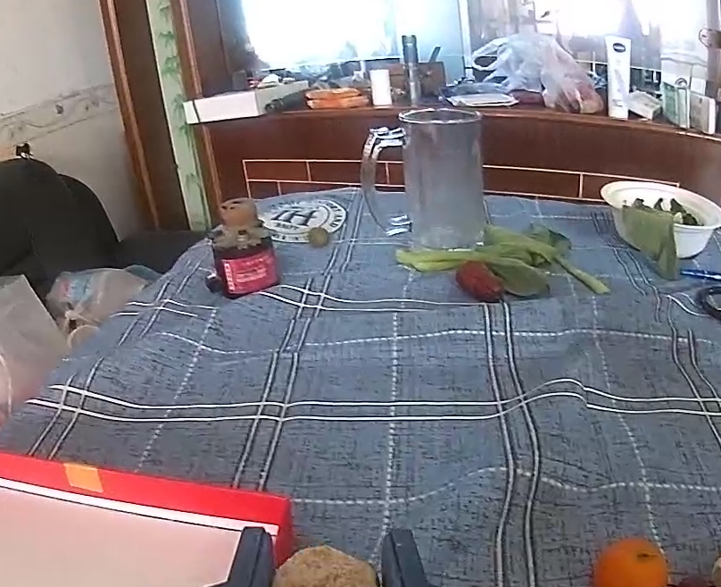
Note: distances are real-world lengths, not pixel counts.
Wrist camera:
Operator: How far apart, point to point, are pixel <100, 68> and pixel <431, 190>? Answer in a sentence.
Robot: Measured point to point, pixel <100, 68> and pixel <431, 190> are 144.8 cm apart.
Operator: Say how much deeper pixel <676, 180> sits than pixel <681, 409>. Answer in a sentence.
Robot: Pixel <676, 180> is farther from the camera than pixel <681, 409> by 60.3 cm.
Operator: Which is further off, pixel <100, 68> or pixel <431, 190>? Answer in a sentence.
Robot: As for pixel <100, 68> and pixel <431, 190>, the farther away is pixel <100, 68>.
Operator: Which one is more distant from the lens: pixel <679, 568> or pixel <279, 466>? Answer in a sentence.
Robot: Of pixel <679, 568> and pixel <279, 466>, the camera is farther from pixel <279, 466>.
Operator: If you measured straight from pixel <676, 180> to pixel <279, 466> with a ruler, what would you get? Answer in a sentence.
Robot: Measured point to point, pixel <676, 180> and pixel <279, 466> are 95.6 cm apart.
